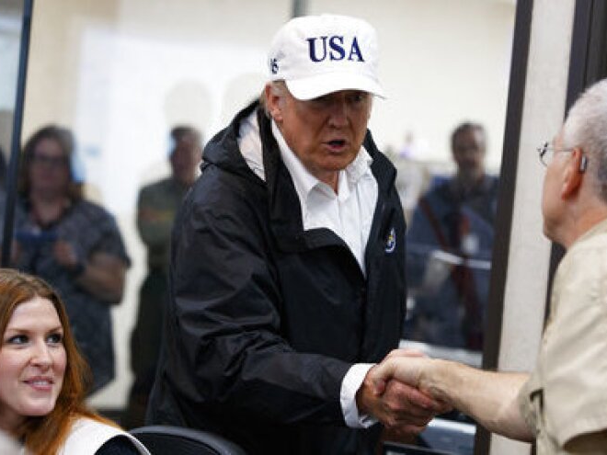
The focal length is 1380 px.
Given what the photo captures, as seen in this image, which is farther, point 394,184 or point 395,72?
point 395,72

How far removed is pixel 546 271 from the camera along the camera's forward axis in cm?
432

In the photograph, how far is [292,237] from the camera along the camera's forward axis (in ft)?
11.2

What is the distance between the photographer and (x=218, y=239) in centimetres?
337

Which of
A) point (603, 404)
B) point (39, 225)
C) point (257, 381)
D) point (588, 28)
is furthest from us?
point (39, 225)

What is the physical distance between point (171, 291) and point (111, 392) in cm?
354

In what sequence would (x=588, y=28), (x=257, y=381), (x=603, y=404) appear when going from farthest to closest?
(x=588, y=28) > (x=257, y=381) > (x=603, y=404)

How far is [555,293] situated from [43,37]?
5.00 metres

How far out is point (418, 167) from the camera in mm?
7550

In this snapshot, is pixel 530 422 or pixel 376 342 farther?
pixel 376 342

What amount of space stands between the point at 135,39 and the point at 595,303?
5350 mm

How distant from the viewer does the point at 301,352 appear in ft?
11.1

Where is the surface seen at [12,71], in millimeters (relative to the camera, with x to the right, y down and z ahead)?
(-1507, -809, 7164)

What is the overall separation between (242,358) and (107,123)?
4240mm

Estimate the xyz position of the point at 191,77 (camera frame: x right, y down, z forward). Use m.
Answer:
(-0.58, -0.78, 7.22)

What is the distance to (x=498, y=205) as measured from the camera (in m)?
4.40

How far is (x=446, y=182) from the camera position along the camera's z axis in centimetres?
727

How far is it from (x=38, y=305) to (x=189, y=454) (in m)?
0.57

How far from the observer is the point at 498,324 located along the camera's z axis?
4.39m

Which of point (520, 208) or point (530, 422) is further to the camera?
point (520, 208)

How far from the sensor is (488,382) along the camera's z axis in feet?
9.62

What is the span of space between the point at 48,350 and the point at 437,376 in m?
0.99

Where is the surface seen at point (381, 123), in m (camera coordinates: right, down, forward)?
(0.36, -0.48, 6.41)
